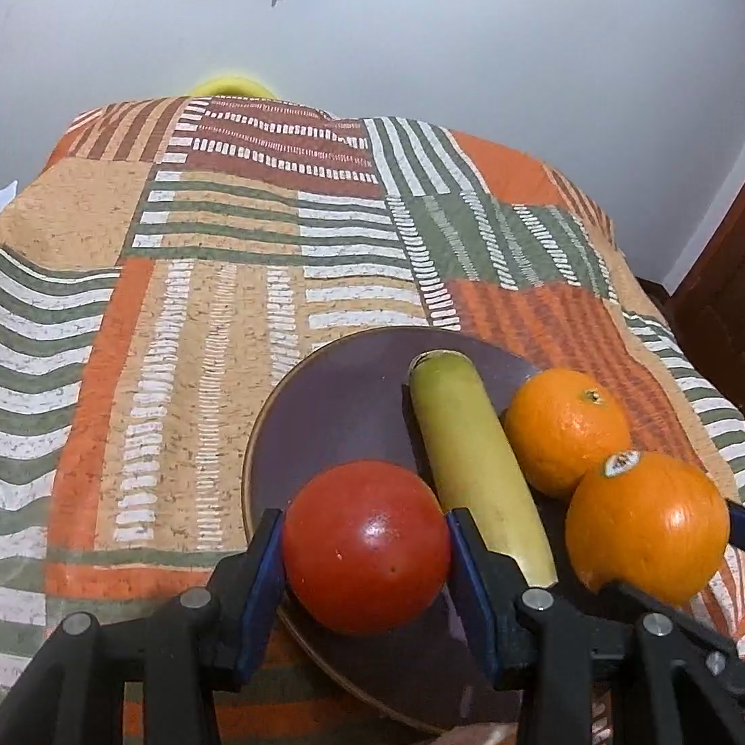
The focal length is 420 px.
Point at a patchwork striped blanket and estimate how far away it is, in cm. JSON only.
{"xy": [35, 452], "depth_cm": 13.3}
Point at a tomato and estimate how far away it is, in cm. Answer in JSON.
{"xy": [366, 546], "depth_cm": 9.4}
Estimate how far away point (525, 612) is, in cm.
7.1
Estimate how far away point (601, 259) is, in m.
0.354
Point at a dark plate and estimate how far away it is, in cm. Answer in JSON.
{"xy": [340, 406], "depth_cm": 17.4}
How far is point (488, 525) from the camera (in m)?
0.133
